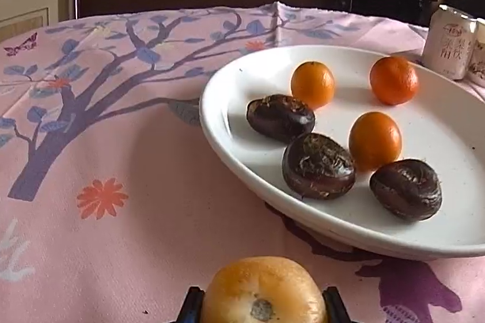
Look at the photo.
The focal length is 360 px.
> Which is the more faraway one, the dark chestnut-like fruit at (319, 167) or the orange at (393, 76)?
I'd go with the orange.
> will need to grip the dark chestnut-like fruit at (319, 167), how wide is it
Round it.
Somewhere near 4 cm.
